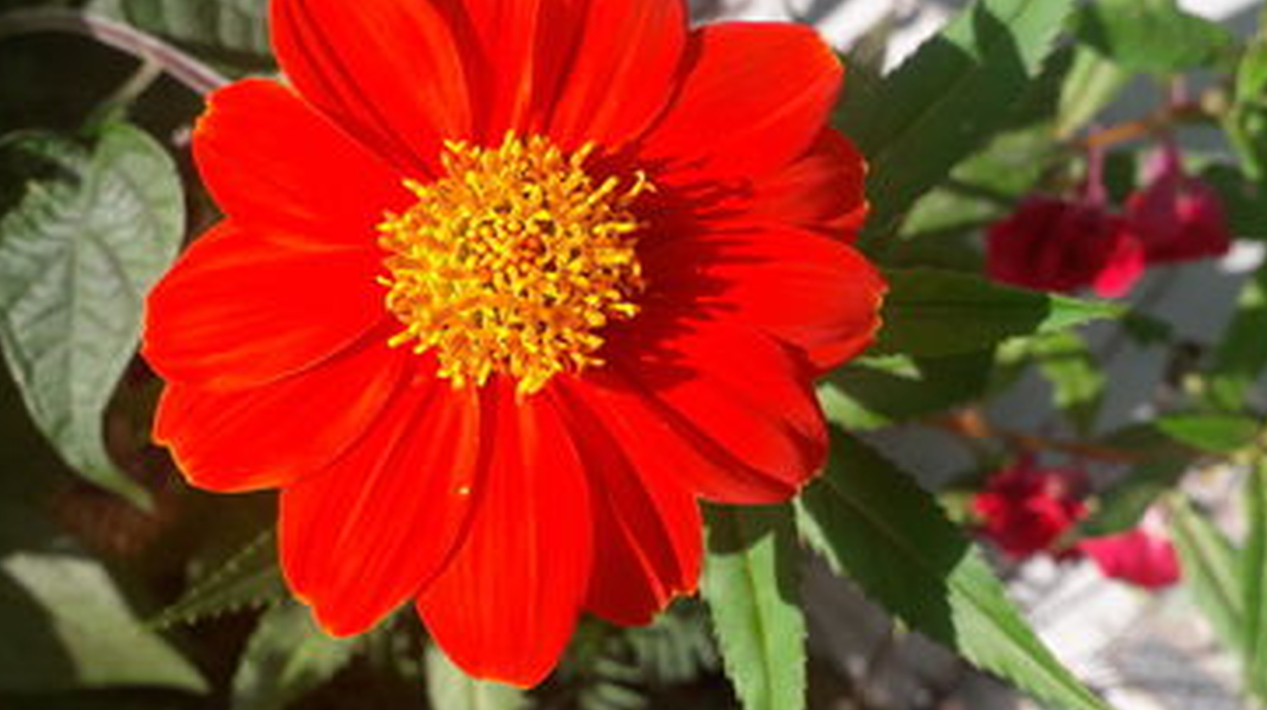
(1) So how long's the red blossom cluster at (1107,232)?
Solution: Approximately 3.5 cm
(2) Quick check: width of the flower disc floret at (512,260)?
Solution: Approximately 2.6 cm
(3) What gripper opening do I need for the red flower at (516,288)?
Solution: Approximately 6.9 cm
